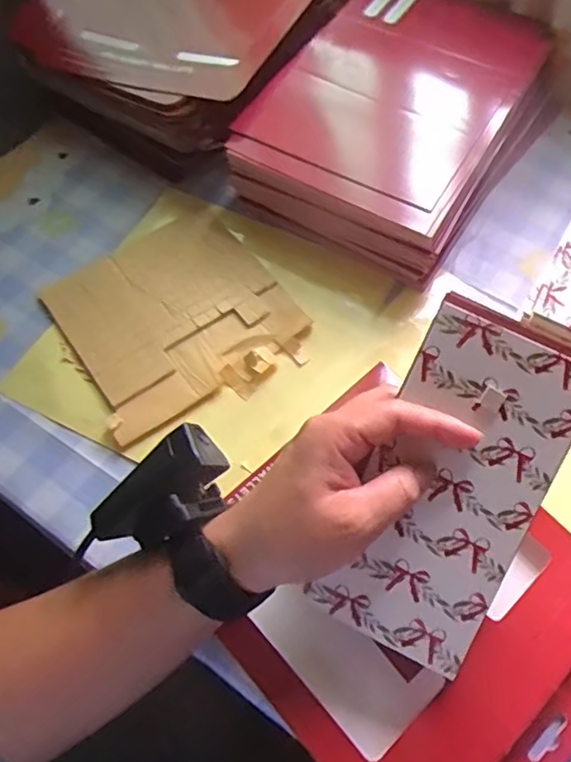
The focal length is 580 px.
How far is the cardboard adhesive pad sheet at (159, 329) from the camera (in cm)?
43.7
